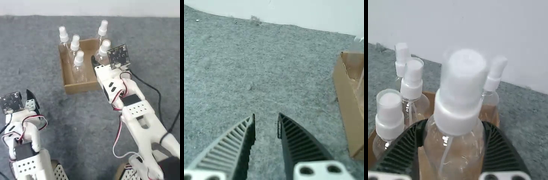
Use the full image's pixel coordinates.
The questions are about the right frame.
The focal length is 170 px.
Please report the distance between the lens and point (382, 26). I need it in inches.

~21 inches

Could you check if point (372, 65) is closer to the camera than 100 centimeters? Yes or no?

Yes

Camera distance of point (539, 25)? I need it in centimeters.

~37 centimeters

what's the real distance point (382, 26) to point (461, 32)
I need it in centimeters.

~26 centimeters

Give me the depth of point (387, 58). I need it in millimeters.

~504 millimeters

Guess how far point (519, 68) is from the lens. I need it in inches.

~18 inches

